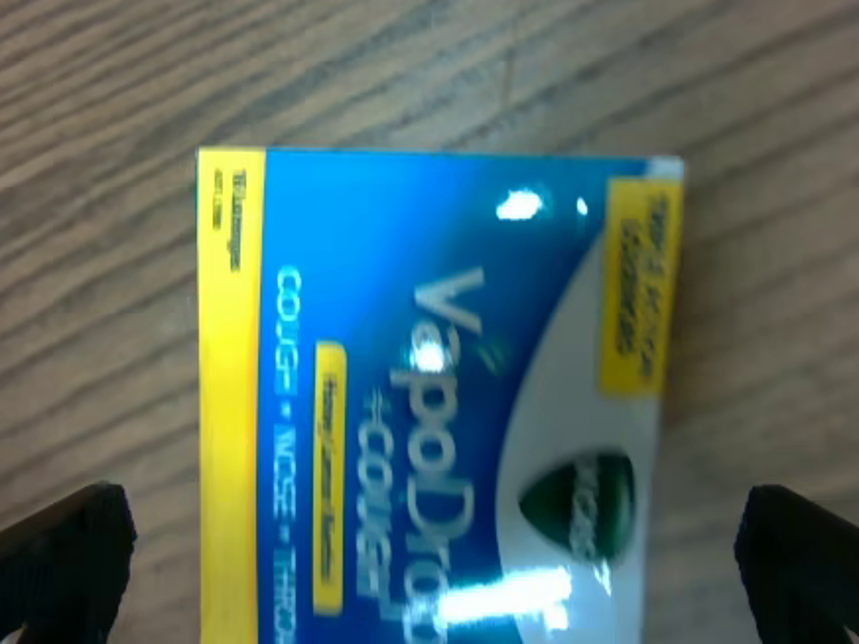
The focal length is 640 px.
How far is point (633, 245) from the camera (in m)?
0.099
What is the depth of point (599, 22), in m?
0.126
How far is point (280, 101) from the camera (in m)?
0.136
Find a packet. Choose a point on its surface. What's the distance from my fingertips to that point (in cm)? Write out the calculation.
Where the fingertips would meet: at (424, 521), depth ≈ 9.5 cm
Packet: at (438, 286), depth ≈ 10.3 cm
Forward = object depth - fingertip depth = 10.3 - 9.5 = 0.8 cm
Right of the fingertips ≈ 0.2 cm
Down from the fingertips ≈ -3.5 cm
Distance = sqrt(forward^2 + right^2 + down^2) = sqrt(0.8^2 + 0.2^2 + (-3.5)^2) = 3.6 cm
